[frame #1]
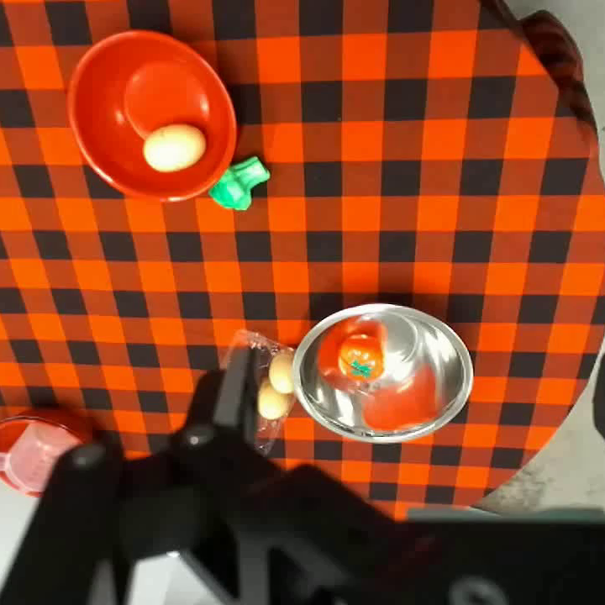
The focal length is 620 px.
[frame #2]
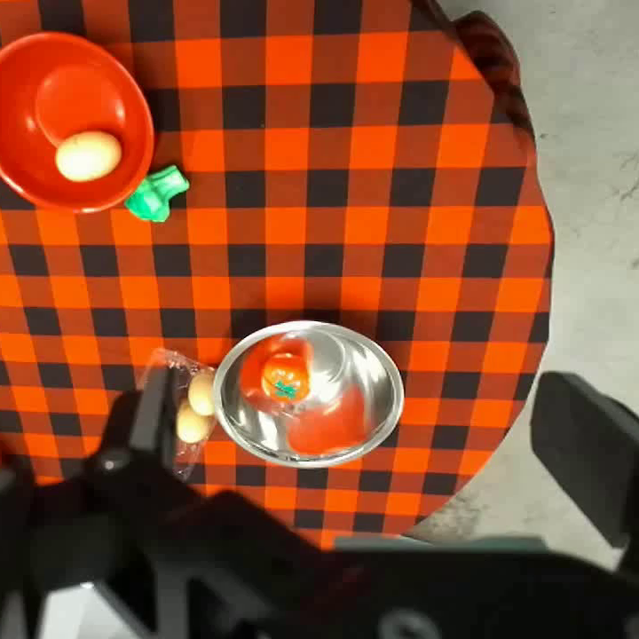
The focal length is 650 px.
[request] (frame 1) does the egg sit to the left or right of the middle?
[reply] left
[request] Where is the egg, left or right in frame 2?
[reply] left
